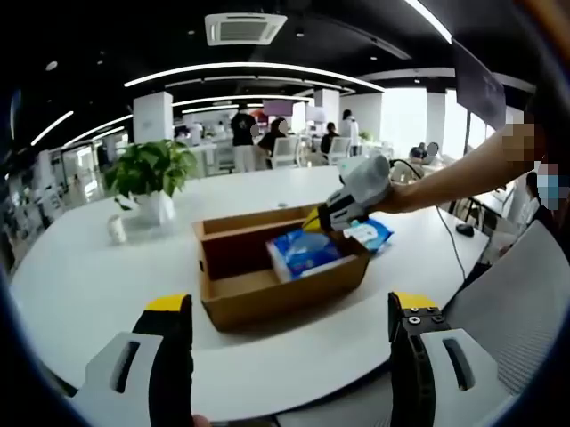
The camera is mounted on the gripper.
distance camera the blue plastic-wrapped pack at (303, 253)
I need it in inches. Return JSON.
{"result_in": 13.3}

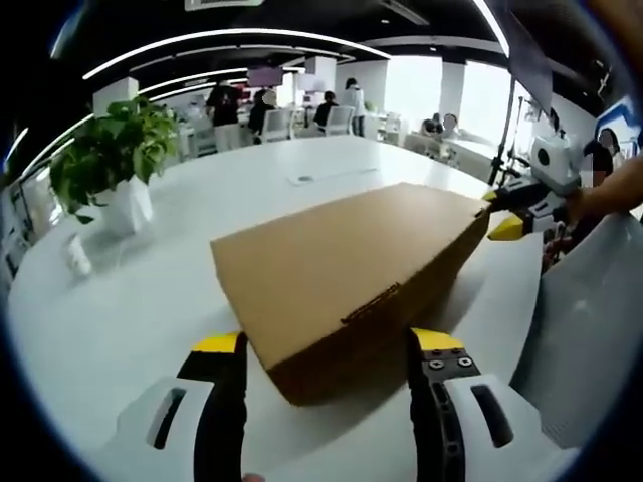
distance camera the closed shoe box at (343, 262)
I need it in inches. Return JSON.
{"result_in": 5.4}

